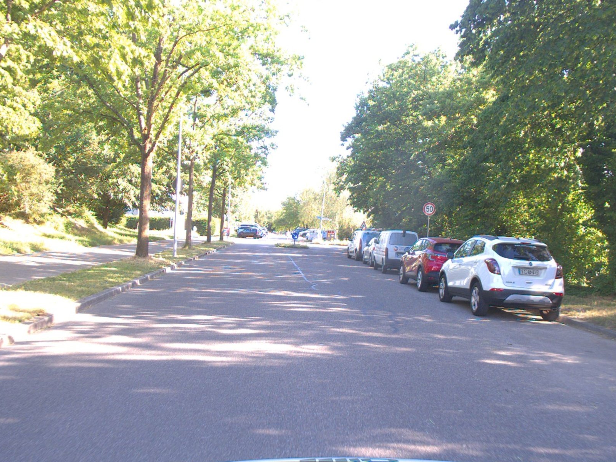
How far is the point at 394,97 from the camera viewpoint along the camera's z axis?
3346 cm

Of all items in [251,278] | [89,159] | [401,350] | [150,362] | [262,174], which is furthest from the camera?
[262,174]

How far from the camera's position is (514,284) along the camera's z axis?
492 inches

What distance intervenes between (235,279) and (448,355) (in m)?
11.5

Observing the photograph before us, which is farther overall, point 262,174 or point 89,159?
point 262,174

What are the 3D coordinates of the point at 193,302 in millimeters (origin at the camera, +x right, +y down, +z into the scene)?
(-2360, 1413, 12899)

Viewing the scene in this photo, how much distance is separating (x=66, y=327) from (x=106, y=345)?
5.33 ft

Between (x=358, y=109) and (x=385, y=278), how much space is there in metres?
27.3

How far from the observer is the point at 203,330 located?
31.1 feet

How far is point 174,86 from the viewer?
2281cm

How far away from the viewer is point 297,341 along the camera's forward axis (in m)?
8.77

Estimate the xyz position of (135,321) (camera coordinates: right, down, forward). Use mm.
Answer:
(-2814, 1405, 10207)

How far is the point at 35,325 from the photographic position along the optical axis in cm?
902

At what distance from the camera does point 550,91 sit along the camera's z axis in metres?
12.8

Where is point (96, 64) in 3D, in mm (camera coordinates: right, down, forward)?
(-4014, -2998, 11809)

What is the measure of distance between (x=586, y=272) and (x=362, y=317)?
9.10 m

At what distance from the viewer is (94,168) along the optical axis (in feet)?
123

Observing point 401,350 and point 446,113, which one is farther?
point 446,113

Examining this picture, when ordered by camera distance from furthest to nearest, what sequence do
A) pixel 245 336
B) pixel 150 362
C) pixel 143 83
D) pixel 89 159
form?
1. pixel 89 159
2. pixel 143 83
3. pixel 245 336
4. pixel 150 362

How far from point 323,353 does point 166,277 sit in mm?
12098

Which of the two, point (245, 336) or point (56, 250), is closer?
point (245, 336)

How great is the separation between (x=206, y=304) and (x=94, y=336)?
3959mm

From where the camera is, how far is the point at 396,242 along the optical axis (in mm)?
25832
